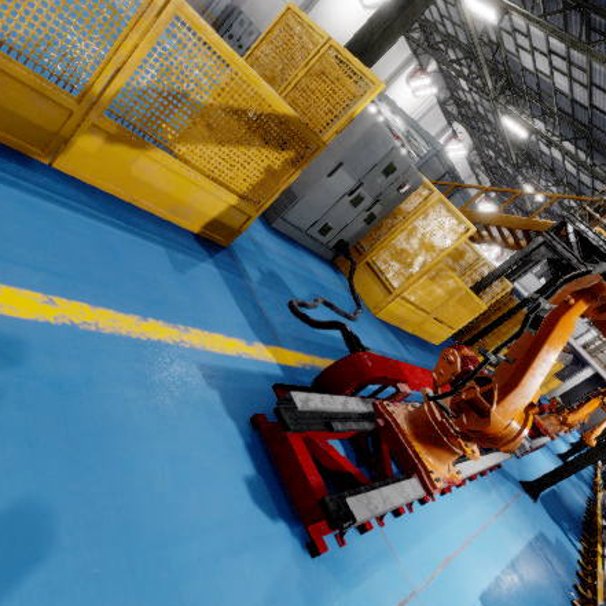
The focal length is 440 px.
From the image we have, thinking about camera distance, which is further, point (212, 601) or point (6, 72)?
point (6, 72)

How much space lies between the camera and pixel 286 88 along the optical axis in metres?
4.80

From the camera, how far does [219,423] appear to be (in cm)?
269

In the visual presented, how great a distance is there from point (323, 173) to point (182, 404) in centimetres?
478

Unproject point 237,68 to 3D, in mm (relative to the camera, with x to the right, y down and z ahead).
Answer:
(-513, -1797, 3297)

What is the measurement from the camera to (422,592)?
3.19 m

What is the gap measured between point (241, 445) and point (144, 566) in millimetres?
1013

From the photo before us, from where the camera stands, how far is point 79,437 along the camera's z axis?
1.88m

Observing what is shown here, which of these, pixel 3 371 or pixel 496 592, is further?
pixel 496 592

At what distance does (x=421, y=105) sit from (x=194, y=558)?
33606 mm

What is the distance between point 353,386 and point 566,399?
39890 millimetres

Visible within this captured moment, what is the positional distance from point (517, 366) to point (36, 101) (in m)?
3.77

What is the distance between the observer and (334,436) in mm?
3477

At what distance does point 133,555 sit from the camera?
1738 millimetres

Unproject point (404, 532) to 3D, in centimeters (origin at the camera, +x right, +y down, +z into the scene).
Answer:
(79, 181, 357)

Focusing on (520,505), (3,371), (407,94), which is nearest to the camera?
(3,371)

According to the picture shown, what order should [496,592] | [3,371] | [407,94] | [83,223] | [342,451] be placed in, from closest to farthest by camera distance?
[3,371] < [83,223] < [342,451] < [496,592] < [407,94]

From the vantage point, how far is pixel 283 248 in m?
6.54

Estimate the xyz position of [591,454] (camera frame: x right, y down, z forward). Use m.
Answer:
(4.63, 2.43, 7.45)

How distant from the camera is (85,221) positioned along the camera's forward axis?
9.90ft

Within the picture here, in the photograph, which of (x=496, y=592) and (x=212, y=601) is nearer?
(x=212, y=601)

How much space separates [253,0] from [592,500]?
23408 mm

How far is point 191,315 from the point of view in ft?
10.8
